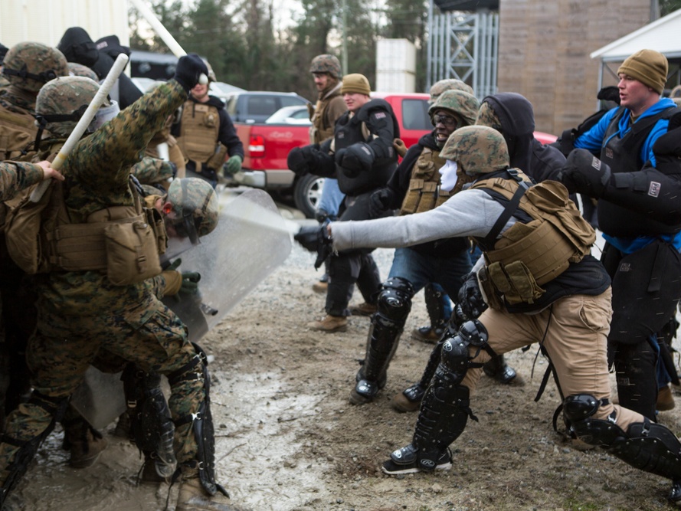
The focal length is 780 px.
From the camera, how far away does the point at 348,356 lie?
18.6 ft

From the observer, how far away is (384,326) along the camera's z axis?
4.65 meters

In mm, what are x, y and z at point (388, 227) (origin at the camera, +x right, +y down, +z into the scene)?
(211, -121, 3393)

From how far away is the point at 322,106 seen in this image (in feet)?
23.8

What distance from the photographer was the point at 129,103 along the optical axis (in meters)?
5.77

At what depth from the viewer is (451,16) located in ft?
73.2

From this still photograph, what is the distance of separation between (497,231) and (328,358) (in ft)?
8.30

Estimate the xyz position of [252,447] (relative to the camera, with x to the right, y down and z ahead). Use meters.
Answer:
(-0.49, 1.06, 4.28)

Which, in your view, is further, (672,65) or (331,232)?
(672,65)

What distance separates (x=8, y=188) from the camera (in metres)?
2.94

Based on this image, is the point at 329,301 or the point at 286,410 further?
the point at 329,301

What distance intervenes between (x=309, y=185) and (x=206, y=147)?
176 inches

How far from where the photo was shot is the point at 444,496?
12.1ft

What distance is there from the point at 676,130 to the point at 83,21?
22.3 ft

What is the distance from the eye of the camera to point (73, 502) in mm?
3671

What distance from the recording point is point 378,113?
583cm

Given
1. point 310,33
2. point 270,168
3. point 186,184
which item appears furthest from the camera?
point 310,33

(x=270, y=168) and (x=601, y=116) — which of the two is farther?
(x=270, y=168)

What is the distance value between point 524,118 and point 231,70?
97.8 ft

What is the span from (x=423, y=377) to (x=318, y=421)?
2.24ft

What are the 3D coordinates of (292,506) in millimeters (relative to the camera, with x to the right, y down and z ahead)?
(-227, 1180, 3641)

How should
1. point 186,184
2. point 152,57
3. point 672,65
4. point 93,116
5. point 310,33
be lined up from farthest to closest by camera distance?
point 310,33, point 152,57, point 672,65, point 186,184, point 93,116

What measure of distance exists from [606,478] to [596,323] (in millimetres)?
924
